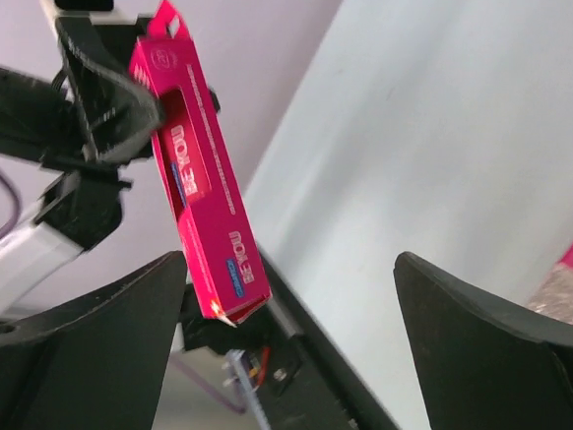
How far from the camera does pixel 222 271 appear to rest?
0.211 m

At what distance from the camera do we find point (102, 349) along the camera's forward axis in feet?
0.280

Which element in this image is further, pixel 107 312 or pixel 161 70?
pixel 161 70

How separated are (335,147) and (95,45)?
392 mm

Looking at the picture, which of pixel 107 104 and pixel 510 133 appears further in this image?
pixel 510 133

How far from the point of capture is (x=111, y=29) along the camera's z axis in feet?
0.925

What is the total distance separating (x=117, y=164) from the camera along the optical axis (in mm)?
271

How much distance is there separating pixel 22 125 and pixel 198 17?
1.419 feet

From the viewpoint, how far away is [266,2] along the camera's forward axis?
2.234 feet

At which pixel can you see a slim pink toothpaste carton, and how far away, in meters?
(205, 198), 0.213 meters

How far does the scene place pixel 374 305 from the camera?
0.449 metres

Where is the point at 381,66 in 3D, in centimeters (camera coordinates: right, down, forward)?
(13.8, -21.6, 55.5)

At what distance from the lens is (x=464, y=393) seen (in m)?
0.089

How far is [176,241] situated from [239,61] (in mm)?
383

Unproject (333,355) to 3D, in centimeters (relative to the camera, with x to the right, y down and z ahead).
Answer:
(5.8, 17.6, 47.9)

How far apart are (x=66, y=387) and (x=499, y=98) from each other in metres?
0.443

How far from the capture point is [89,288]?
0.778 m

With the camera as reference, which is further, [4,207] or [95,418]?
[4,207]
